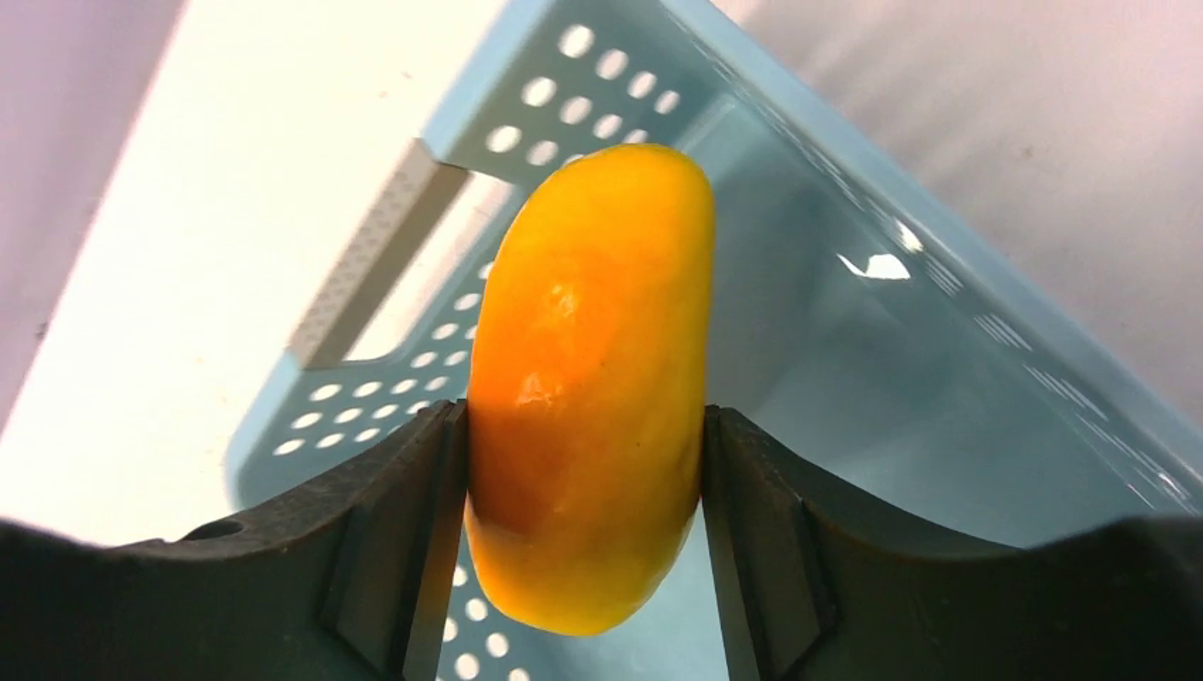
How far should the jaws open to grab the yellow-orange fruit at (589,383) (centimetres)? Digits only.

5.0

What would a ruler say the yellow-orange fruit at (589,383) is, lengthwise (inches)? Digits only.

4.2

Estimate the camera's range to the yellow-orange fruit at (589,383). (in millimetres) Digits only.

120

